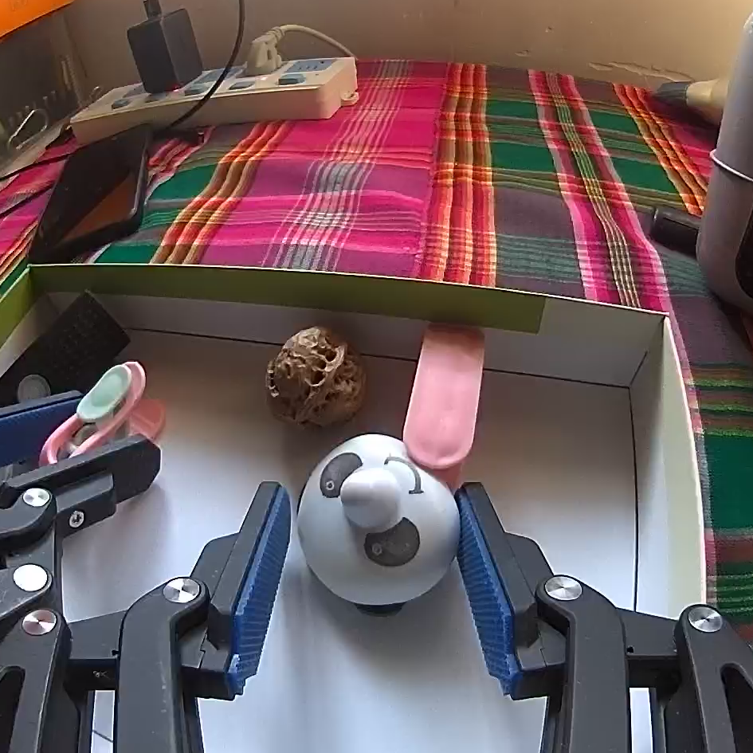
so where's the brown carved ball relative to the camera? x, y, z please, in centimetres, axes x right, y up, z backward.
(-1.3, 0.0, -13.2)
Taking the camera as the origin, where is the round white panda-faced toy? Express it as x, y, z in centimetres along x right, y up, z backward.
(0.2, -3.3, -10.8)
